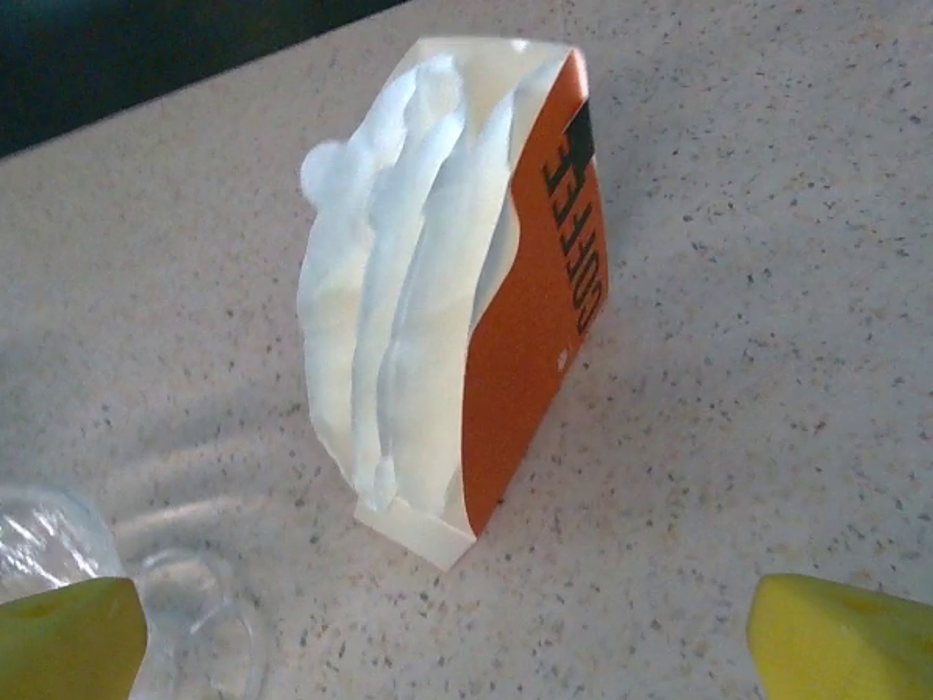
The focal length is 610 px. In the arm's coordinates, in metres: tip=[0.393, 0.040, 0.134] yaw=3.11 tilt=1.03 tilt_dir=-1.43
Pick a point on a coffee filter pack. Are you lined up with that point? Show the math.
Coffee filter pack: at (449, 314)
Where the gripper would land if lowered vertically: (549, 681)
Offset right in the image ≈ -0.007 m
Offset up in the image ≈ 0.083 m
Image right, in the arm's axes = (cos(yaw), sin(yaw)) = (cos(3.11), sin(3.11)) = (-1.000, 0.032)
Image up, in the arm's axes = (-sin(yaw), cos(yaw)) = (-0.032, -1.000)
Move = offset right × image right + offset up × image up = -0.007 × (-1.000, 0.032) + 0.083 × (-0.032, -1.000) = (0.004, -0.083) m
New position = tip + move = (0.393, 0.040) + (0.004, -0.083) = (0.397, -0.043) m
Distance to move = √(0.004² + (-0.083)²) = 0.083 m
Lined up (within 0.02 m)? 0.083 ≥ 0.02, so no
